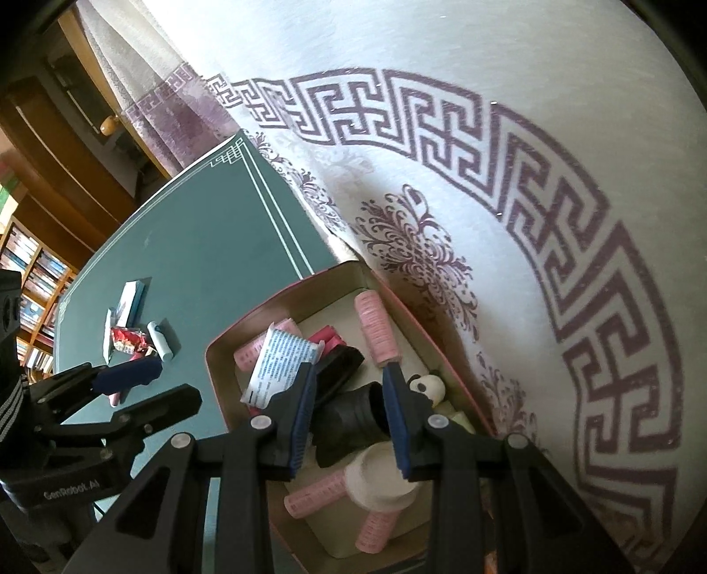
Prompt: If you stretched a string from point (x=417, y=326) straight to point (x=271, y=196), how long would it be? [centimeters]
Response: about 30.9cm

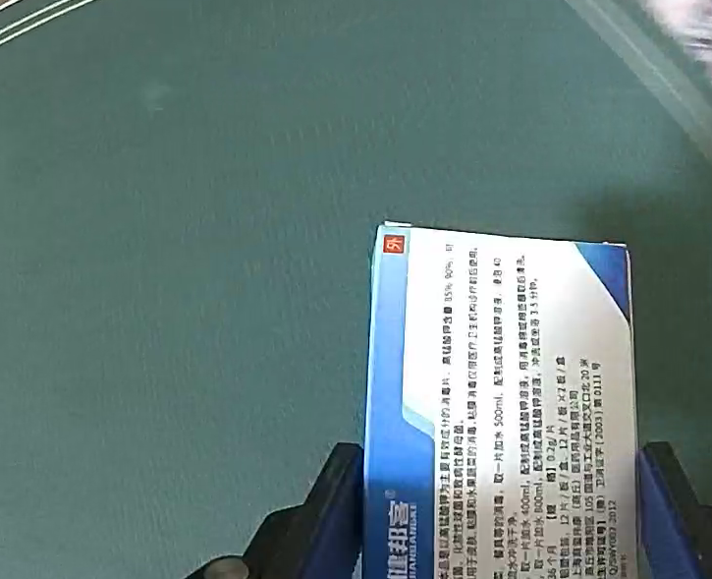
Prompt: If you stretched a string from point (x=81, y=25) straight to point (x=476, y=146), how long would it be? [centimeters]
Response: about 27.0cm

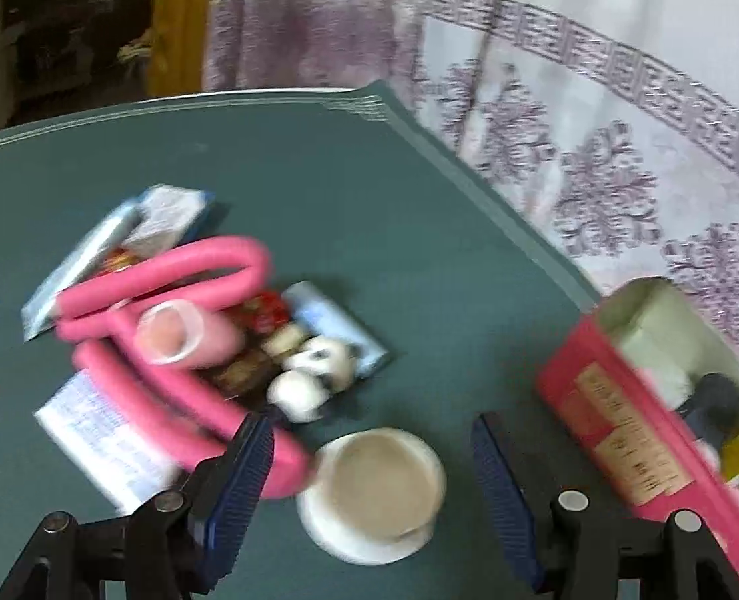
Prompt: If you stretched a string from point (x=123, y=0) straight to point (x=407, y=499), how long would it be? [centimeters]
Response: about 365.3cm

